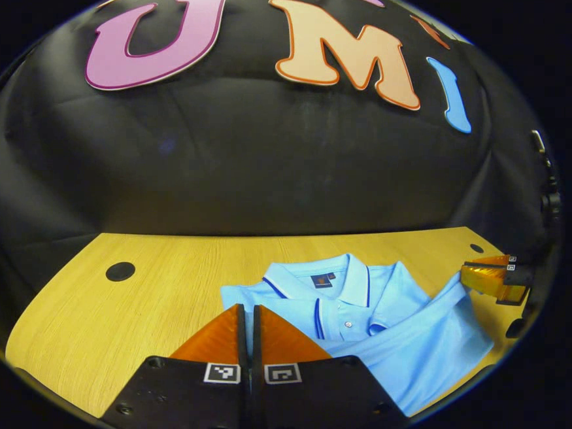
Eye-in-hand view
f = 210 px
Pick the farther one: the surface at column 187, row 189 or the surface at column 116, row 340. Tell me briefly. The surface at column 187, row 189, by depth.
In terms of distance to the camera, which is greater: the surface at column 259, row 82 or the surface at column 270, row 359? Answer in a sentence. The farther one is the surface at column 259, row 82.
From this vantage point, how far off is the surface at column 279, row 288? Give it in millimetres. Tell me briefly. Close to 242 mm.
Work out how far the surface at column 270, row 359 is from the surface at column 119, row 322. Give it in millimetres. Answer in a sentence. The distance is about 200 mm.
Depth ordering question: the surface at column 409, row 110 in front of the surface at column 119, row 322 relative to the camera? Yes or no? no
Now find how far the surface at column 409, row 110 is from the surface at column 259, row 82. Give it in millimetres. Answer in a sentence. The distance is about 323 mm.
